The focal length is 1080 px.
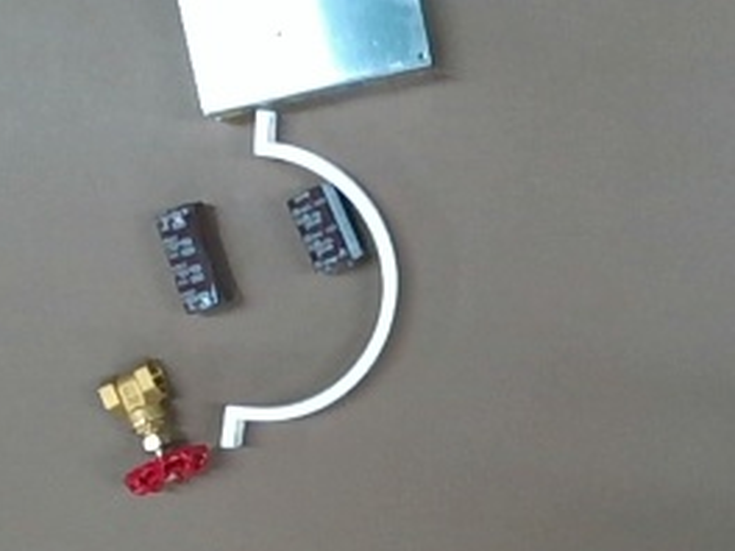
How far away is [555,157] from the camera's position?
628 millimetres

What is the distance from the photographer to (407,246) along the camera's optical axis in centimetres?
63.8

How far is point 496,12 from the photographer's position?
0.625m

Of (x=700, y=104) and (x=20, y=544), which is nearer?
(x=700, y=104)

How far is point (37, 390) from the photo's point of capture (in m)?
0.661

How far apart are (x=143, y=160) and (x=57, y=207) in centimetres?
6.1

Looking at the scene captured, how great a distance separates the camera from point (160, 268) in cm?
65.0

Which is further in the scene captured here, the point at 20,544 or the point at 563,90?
the point at 20,544

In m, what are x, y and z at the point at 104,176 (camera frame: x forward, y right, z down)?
(0.649, -0.157, -0.059)

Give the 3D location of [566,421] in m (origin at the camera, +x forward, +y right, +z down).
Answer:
(0.638, 0.118, 0.087)

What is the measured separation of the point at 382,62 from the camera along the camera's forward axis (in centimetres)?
59.4

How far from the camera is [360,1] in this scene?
0.592 metres

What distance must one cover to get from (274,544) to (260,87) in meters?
0.274

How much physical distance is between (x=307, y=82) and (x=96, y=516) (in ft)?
0.974

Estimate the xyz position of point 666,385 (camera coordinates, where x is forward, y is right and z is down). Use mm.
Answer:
(632, 176, 65)

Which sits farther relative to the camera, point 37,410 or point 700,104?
point 37,410

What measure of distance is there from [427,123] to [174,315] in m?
0.190

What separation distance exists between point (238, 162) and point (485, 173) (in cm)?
14.6

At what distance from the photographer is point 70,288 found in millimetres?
655

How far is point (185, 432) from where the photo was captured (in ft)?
2.153

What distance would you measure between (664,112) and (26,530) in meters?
0.461
